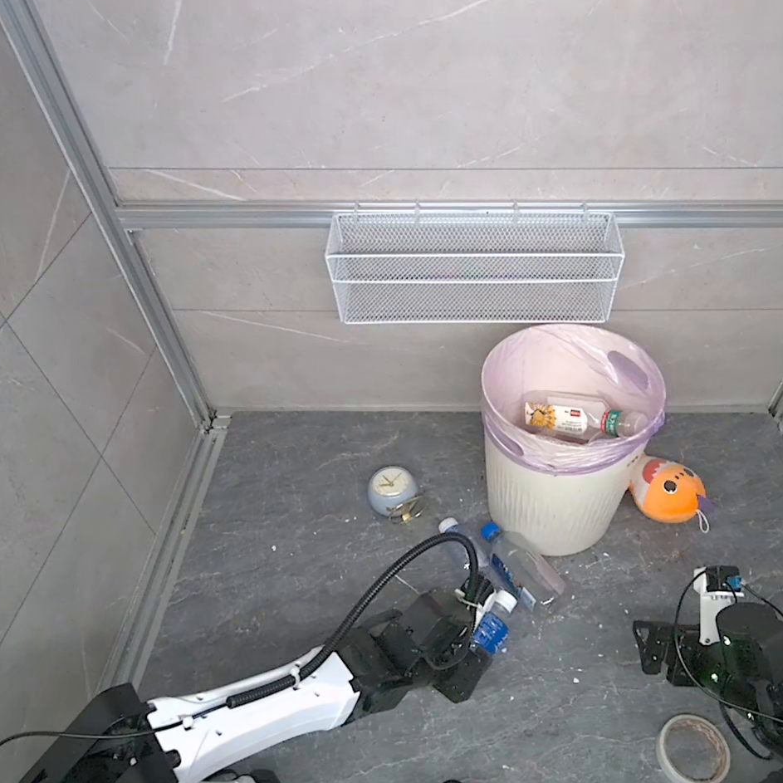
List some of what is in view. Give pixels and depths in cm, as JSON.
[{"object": "orange fish plush toy", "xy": [672, 493], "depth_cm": 98.6}, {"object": "cream plastic waste bin", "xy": [570, 513], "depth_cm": 90.6}, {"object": "white wire mesh basket", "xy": [376, 276], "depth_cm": 89.8}, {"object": "beige tape roll", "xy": [693, 754], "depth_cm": 82.6}]
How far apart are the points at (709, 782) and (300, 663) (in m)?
0.565
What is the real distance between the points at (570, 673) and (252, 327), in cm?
80.8
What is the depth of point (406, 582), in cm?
98.7
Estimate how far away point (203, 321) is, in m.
1.097
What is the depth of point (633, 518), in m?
1.064
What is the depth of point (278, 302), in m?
1.061
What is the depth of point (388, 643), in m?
0.646
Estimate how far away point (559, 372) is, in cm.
97.8
